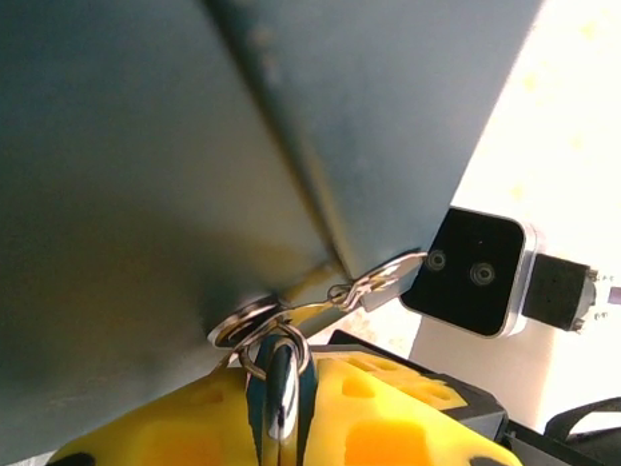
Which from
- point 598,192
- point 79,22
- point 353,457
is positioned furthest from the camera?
point 598,192

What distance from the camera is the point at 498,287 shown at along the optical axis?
0.184 metres

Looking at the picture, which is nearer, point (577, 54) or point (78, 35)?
point (78, 35)

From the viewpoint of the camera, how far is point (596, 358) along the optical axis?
0.657 metres

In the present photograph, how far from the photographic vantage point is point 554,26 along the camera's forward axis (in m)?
0.675

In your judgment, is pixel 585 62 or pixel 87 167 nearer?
pixel 87 167

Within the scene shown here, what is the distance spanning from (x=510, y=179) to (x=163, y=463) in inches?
26.63

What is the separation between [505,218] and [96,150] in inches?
6.50

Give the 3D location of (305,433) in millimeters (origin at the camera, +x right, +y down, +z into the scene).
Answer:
(-1, 26, 71)

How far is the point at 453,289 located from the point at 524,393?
4.2 cm

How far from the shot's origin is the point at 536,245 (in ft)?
0.602

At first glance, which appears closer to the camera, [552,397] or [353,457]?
[353,457]

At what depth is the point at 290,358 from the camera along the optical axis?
0.245 feet

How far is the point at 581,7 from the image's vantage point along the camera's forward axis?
67.1 centimetres

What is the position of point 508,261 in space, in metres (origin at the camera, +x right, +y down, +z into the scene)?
(0.066, 0.009, 0.183)

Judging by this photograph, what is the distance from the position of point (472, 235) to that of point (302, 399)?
12.8 centimetres

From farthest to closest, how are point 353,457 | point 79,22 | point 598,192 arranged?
1. point 598,192
2. point 353,457
3. point 79,22

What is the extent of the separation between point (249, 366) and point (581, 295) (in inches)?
5.34

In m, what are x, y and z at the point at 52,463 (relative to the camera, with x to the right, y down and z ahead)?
(-0.030, 0.027, 0.061)

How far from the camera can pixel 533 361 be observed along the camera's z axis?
0.191 metres

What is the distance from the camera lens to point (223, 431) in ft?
0.229

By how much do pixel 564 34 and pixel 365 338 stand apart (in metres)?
0.461

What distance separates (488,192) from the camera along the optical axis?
68.1 cm
